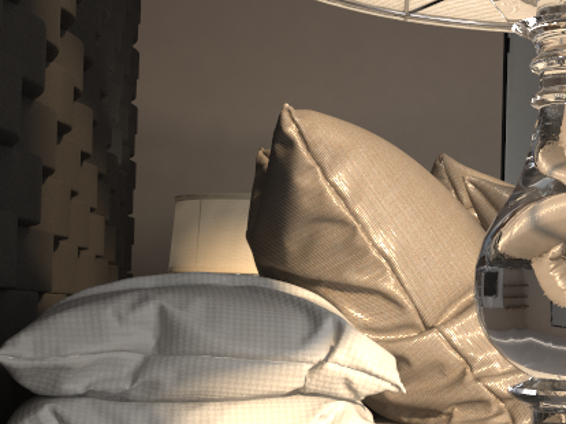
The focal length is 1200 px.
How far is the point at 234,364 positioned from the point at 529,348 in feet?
2.40

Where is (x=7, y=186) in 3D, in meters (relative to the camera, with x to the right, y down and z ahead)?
(-0.38, -0.03, 1.73)

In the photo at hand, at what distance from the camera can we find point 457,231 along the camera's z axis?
1660 millimetres

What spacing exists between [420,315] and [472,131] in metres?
3.16

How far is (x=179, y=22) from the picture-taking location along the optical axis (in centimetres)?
467

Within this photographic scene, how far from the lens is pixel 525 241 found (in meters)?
0.70

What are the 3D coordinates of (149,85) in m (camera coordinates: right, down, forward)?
(-0.49, -0.47, 4.64)

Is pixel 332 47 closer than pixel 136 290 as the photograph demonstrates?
No

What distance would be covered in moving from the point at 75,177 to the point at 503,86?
270 centimetres

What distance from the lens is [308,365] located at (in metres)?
1.40

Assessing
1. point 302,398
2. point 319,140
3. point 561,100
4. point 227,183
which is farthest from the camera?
point 227,183

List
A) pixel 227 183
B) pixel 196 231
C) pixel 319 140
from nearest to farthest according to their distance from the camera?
pixel 319 140 → pixel 196 231 → pixel 227 183

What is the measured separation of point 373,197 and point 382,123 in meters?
3.10

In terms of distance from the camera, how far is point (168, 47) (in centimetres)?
466

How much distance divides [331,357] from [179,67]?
336 centimetres

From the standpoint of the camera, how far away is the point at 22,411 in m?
1.40

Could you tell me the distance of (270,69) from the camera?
184 inches

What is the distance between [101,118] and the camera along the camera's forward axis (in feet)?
10.4

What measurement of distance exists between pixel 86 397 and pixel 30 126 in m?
0.64

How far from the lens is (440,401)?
1593mm

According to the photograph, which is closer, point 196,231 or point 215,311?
point 215,311

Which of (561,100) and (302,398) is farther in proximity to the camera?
(302,398)

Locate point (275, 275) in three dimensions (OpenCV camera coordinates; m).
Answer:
(-0.01, 0.09, 1.80)
